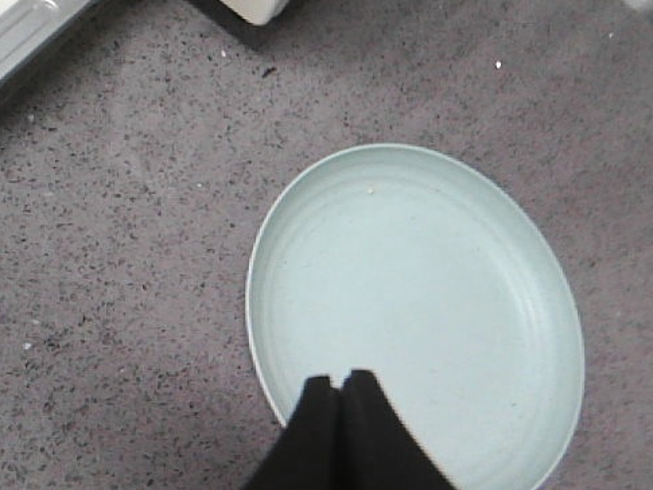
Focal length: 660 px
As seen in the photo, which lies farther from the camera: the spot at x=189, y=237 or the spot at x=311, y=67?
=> the spot at x=311, y=67
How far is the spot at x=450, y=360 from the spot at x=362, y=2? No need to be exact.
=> 25 centimetres
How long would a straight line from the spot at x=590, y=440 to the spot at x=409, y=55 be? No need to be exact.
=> 27 centimetres
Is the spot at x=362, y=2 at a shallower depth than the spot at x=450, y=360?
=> no
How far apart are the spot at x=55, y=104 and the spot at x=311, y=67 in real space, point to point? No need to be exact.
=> 15 centimetres
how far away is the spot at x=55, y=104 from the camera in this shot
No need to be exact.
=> 33 centimetres
